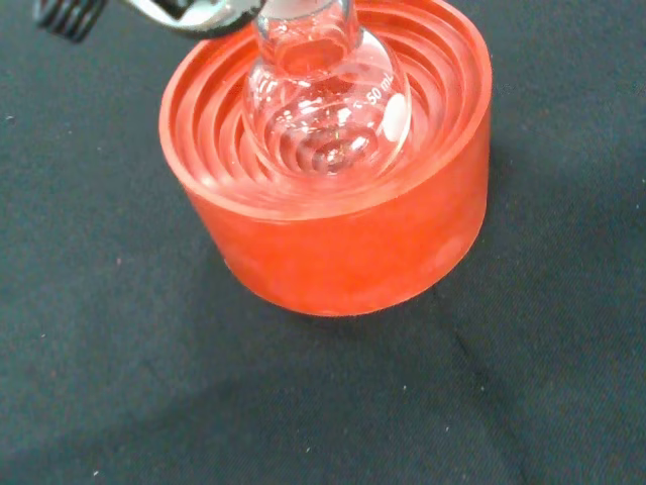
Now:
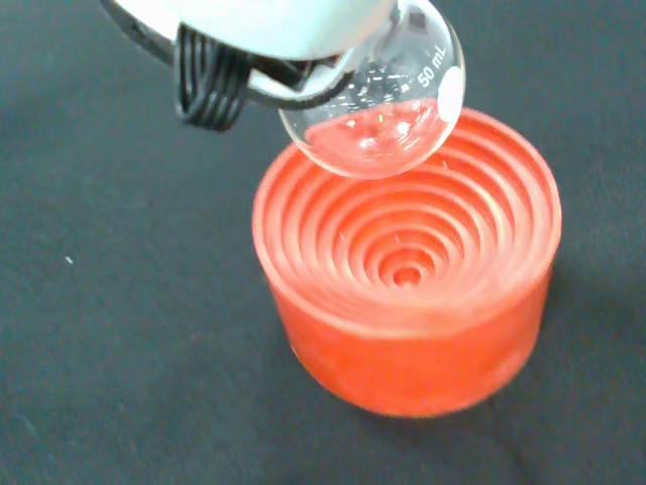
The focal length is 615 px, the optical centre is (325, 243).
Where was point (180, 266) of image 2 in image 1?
[105, 191]
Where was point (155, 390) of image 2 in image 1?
[79, 316]
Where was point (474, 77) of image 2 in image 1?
out of view
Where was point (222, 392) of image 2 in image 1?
[149, 311]
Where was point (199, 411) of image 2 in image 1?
[125, 332]
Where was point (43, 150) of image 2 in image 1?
out of view
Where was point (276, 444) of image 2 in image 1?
[206, 356]
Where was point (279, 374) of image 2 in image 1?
[210, 288]
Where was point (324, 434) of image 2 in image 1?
[257, 342]
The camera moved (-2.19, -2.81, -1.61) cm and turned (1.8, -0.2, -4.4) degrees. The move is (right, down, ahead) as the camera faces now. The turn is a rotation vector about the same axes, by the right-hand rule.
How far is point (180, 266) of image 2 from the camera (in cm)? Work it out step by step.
Match in image 1: (105, 191)
Lens distortion: small
With the camera's turn undone = (105, 191) rotated by (-1.8, 0.2, 4.4) degrees = (112, 194)
Disparity in y = 194 − 266 = -72 px
Pixels from centre = 194 − 243 = -49 px
Depth = (focal length × move down − pixels from centre × move ahead) / disparity = (615 × (-2.81) − (-49) × (-1.61)) / (-72) = (-1728.15 − 78.89) / (-72) = -1807.04 / (-72) = 25.1 cm
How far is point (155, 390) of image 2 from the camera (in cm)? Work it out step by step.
Match in image 1: (79, 316)
Lens distortion: small
With the camera's turn undone = (79, 316) rotated by (-1.8, 0.2, 4.4) degrees = (75, 316)
Disparity in x = 75 − 155 = -80 px
Pixels from centre = 75 − 325 = -250 px
Depth = (focal length × move right − pixels from centre × move ahead) / disparity = (615 × (-2.19) − (-250) × (-1.61)) / (-80) = (-1346.85 − 402.5) / (-80) = -1749.35 / (-80) = 21.9 cm
